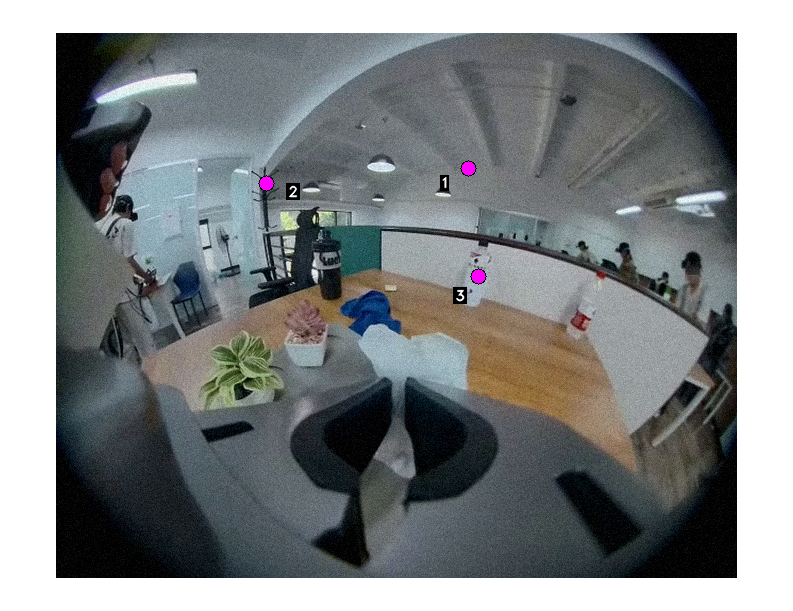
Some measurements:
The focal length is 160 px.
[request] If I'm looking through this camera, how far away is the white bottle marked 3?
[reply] 46.4 centimeters
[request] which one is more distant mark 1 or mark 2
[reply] mark 1
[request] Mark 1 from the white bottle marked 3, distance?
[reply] 646.8 centimeters
